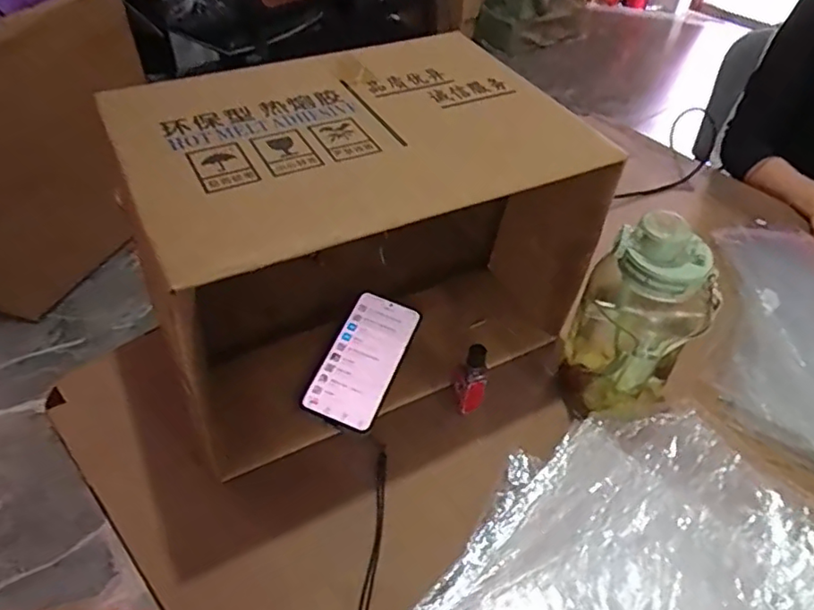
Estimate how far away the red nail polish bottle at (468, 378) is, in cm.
58.7
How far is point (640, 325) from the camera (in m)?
0.508
